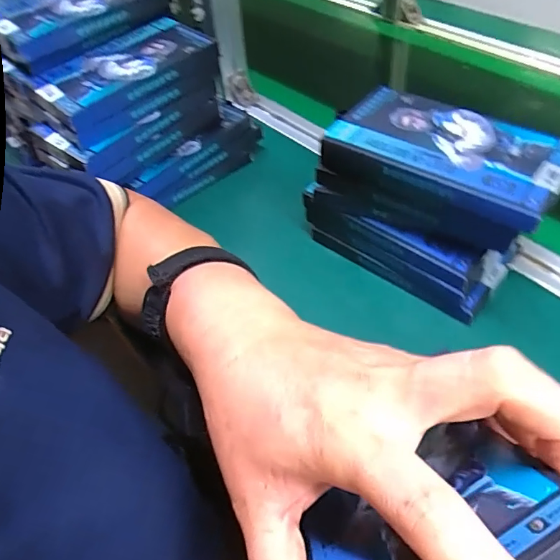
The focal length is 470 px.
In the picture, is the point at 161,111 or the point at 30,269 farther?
the point at 161,111

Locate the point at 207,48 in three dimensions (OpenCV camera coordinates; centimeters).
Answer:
(-7.1, -22.7, 45.7)

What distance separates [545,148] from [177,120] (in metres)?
0.328

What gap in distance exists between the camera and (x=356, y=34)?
30.80 inches

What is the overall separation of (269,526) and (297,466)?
2.9 centimetres

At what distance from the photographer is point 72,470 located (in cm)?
23.3

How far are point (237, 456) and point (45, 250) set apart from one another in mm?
175

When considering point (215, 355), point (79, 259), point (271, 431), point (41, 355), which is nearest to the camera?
point (271, 431)

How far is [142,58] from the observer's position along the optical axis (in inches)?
17.28

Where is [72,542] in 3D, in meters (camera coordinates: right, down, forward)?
(-0.099, 0.125, 0.223)

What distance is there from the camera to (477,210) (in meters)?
0.317

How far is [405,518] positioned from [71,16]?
0.498 m

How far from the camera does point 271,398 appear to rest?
179mm

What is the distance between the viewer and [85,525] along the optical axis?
0.229 metres

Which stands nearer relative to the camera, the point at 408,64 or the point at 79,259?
the point at 79,259

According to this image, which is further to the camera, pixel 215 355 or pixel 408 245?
pixel 408 245

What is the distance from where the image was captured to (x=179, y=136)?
0.474m

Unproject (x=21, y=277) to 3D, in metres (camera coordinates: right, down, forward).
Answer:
(-0.143, -0.001, 0.257)

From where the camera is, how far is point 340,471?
152mm

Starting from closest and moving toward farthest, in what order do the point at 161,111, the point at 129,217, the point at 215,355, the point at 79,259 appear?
the point at 215,355, the point at 79,259, the point at 129,217, the point at 161,111

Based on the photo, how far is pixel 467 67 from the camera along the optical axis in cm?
67.6

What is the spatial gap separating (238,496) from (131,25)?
459 millimetres

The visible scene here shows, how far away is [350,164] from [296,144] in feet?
0.748
